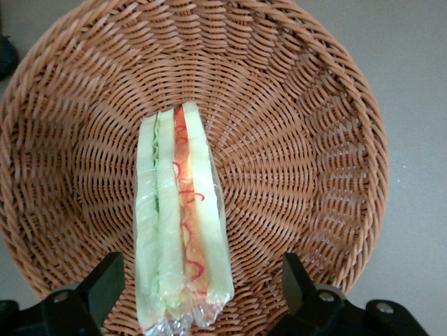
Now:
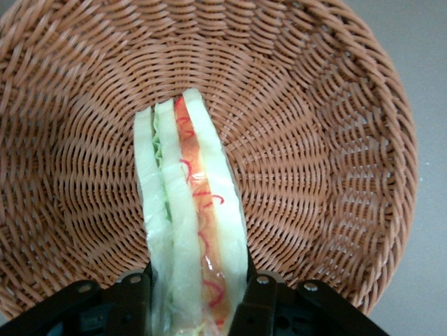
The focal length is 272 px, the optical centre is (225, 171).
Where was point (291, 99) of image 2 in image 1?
[283, 108]
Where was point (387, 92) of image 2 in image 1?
[363, 106]
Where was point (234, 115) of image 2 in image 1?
[232, 122]
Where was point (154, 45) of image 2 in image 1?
[163, 59]
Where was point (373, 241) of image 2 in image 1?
[351, 232]
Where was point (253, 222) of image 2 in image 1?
[248, 216]
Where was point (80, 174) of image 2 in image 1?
[97, 171]
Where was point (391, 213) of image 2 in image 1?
[366, 209]
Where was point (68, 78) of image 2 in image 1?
[89, 88]
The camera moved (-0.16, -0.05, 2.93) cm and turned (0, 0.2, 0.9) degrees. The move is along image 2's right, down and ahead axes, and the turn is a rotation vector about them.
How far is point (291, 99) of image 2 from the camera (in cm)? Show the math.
In image 1: (283, 108)
Lens distortion: small
Without the rotation = (283, 108) rotated by (0, -0.2, -0.9) degrees = (281, 107)
Disparity in x = 281 − 291 = -10 px
Pixels from centre = 281 − 225 = 56 px
Depth = (focal length × move right − pixels from centre × move ahead) / disparity = (272 × (-0.16) − 56 × 2.93) / (-10) = (-43.52 − 164.08) / (-10) = -207.6 / (-10) = 20.8 cm
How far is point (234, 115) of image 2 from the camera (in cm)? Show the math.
In image 1: (232, 122)
Lens distortion: small
Without the rotation = (232, 122) rotated by (0, -0.2, -0.9) degrees = (230, 122)
Disparity in y = 122 − 115 = 7 px, too small to triangulate
Depth ≈ 20.7 cm
